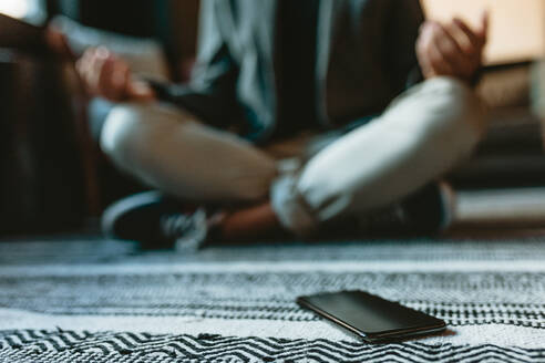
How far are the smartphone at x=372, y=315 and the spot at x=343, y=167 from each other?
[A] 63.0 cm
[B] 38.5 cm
B
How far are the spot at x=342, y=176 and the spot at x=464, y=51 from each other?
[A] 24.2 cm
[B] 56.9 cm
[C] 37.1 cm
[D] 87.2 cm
A
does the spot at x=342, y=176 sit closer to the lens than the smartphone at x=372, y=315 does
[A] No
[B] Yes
A
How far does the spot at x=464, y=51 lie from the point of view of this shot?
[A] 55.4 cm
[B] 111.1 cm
B
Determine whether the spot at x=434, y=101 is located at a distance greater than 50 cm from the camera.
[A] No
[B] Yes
B
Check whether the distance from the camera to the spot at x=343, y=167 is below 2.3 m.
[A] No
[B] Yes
B
